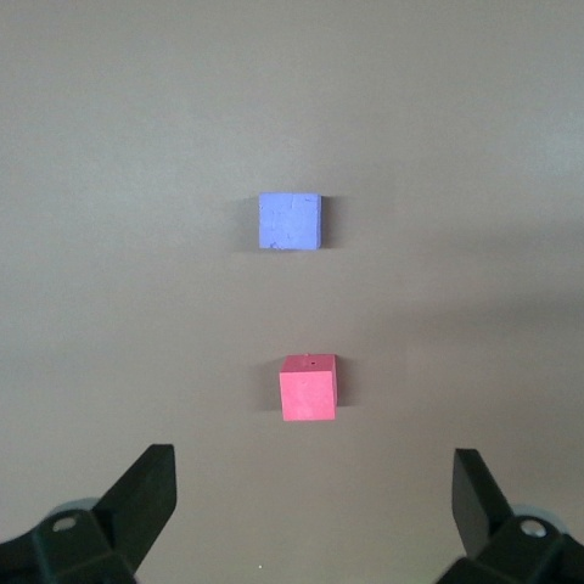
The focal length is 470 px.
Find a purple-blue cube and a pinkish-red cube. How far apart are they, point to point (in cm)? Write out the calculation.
Purple-blue cube: at (290, 215), depth ≈ 49.6 cm
Pinkish-red cube: at (309, 389), depth ≈ 53.4 cm
Difference in the image plane ≈ 19.1 cm
Depth difference = 53.4 − 49.6 = 3.8 cm
Total distance = √(difference in the image plane² + depth difference²) = √(19.1² + 3.8²) = 19.5 cm
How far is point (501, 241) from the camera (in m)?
0.554
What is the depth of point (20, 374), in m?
0.600
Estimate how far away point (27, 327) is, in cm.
58.8
